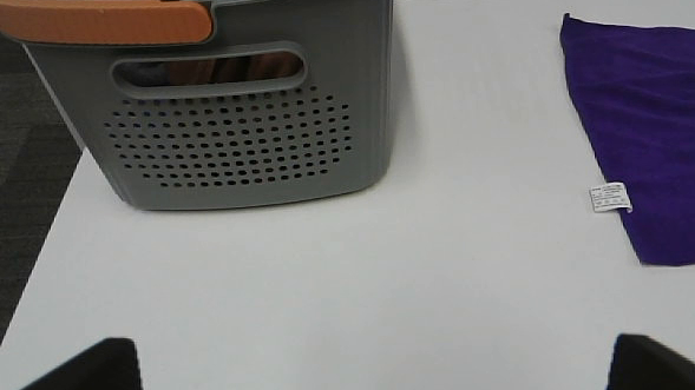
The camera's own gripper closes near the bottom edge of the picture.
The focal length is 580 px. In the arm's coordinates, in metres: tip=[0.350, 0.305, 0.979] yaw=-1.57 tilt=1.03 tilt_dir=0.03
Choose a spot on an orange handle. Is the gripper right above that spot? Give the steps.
Orange handle: pixel (107, 18)
Going straight down, the gripper lands: below the picture
Error right in the picture ≈ -0.152 m
Error up in the picture ≈ 0.245 m
Picture right, in the arm's axes = (cos(yaw), sin(yaw)) = (cos(-1.57), sin(-1.57)) = (0.001, -1.000)
Picture up, in the arm's axes = (-sin(yaw), cos(yaw)) = (1.000, 0.001)
Move = error right × picture right + error up × picture up = -0.152 × (0.001, -1.000) + 0.245 × (1.000, 0.001) = (0.245, 0.152) m
New position = tip + move = (0.350, 0.305) + (0.245, 0.152) = (0.595, 0.457) m
Length of the move = √(0.245² + 0.152²) = 0.288 m
Lined up (within 0.02 m)? 0.288 ≥ 0.02, so no
